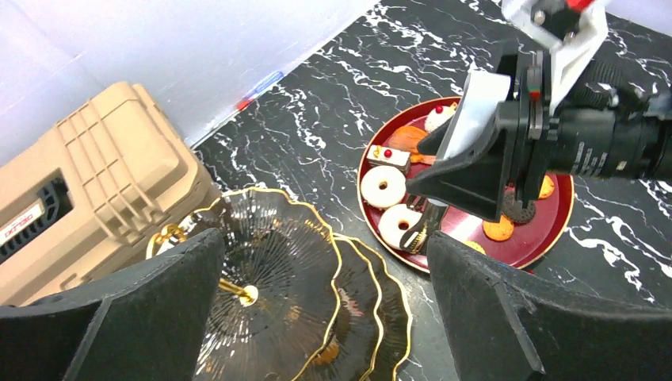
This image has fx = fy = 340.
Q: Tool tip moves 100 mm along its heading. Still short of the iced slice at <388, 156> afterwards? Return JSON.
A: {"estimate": true}
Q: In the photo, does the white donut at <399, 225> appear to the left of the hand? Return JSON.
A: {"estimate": false}
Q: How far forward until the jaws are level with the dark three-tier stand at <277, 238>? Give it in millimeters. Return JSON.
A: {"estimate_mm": 75}
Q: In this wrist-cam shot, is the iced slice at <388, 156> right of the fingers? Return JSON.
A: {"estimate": true}
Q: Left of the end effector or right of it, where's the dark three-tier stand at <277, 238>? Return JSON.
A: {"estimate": "left"}
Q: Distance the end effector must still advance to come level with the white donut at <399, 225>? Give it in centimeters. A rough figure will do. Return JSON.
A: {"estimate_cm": 20}
